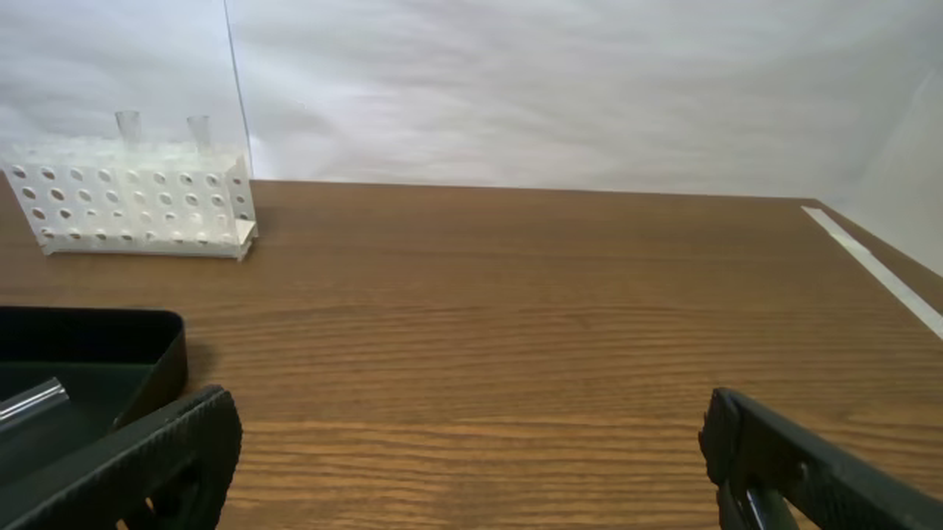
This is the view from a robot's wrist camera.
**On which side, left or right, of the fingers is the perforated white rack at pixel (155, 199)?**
Easy: left.

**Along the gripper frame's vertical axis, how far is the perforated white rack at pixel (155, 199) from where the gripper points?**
Move the gripper 7.2 cm down.

